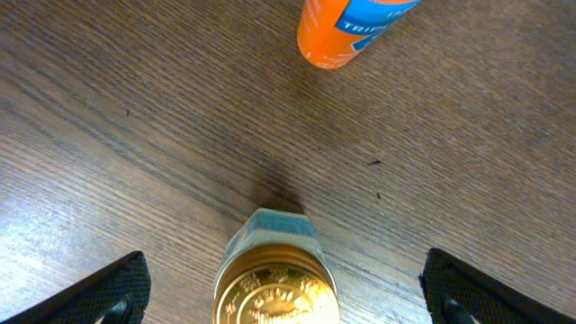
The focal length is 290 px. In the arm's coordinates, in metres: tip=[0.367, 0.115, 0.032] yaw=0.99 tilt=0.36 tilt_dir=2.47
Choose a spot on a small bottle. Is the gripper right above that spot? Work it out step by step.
Small bottle: pixel (343, 23)
Where the gripper would land: (287, 266)
Error right in the picture ≈ 0.014 m
Error up in the picture ≈ 0.072 m
Picture right, in the arm's axes = (cos(yaw), sin(yaw)) = (cos(0.99), sin(0.99)) = (0.549, 0.836)
Picture up, in the arm's axes = (-sin(yaw), cos(yaw)) = (-0.836, 0.549)
Move = error right * picture right + error up * picture up = 0.014 * (0.549, 0.836) + 0.072 * (-0.836, 0.549) = (-0.053, 0.051) m
Goal = tip + move = (0.367, 0.115) + (-0.053, 0.051) = (0.314, 0.166) m
Length of the move = sqrt((-0.053)^2 + 0.051^2) = 0.074 m
Lined up (within 0.02 m)? 0.074 >= 0.02, so no
